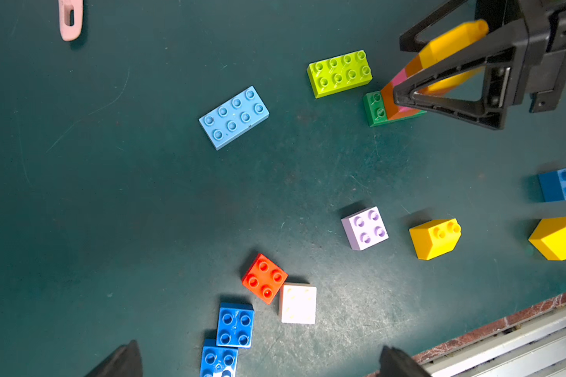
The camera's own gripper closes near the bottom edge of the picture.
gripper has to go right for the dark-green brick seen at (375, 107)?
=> yes
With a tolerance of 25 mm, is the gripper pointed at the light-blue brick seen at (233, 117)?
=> no
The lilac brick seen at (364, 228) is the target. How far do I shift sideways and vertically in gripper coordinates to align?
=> 100 mm right, then 34 mm down
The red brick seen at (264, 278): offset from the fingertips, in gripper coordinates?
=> 4 mm right, then 66 mm down, then 125 mm forward
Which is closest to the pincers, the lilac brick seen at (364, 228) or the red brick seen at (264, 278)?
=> the red brick
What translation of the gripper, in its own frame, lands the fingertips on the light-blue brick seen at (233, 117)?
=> 26 mm left, then 55 mm up, then 206 mm forward
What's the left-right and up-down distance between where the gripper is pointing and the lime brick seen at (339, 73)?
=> 79 mm right, then 91 mm up
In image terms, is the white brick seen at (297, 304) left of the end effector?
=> no
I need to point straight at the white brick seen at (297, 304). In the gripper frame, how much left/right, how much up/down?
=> 34 mm right, then 86 mm down
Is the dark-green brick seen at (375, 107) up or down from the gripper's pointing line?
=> up
